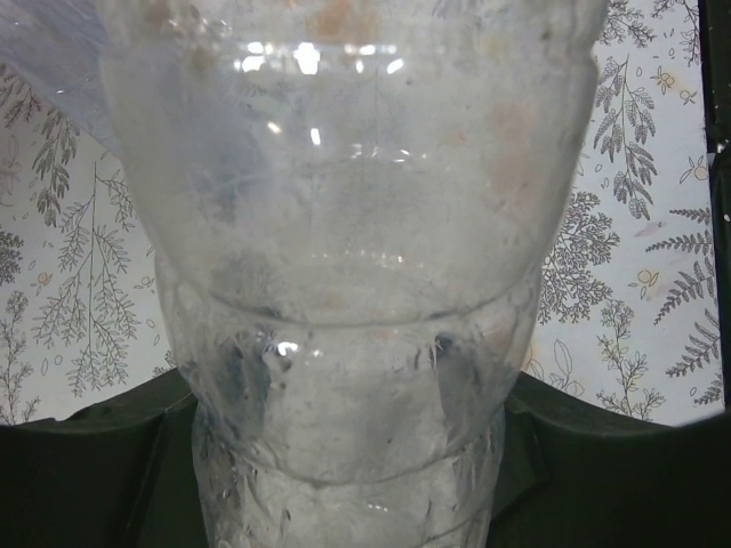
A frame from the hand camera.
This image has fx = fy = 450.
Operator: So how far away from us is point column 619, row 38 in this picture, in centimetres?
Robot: 28.8 centimetres.
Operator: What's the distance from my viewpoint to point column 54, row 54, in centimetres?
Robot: 17.2 centimetres.
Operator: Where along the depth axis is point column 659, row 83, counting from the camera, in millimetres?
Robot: 279 millimetres.
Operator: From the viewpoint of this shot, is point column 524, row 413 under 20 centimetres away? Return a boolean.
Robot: True
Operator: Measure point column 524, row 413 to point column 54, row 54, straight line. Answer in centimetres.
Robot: 20.6 centimetres.
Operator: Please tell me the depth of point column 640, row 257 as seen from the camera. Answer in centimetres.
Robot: 26.2 centimetres.
